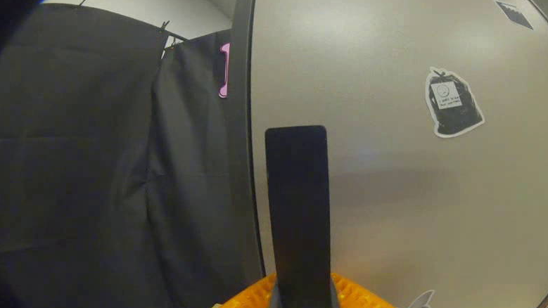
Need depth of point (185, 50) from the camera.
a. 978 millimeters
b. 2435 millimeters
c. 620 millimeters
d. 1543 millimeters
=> a
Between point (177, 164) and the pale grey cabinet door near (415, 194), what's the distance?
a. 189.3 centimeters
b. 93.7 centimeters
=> b
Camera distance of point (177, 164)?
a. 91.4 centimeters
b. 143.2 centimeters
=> a
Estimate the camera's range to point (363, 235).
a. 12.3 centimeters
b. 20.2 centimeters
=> a
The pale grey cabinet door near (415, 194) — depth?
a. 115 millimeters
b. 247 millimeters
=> a
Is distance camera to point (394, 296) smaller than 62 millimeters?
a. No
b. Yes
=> a
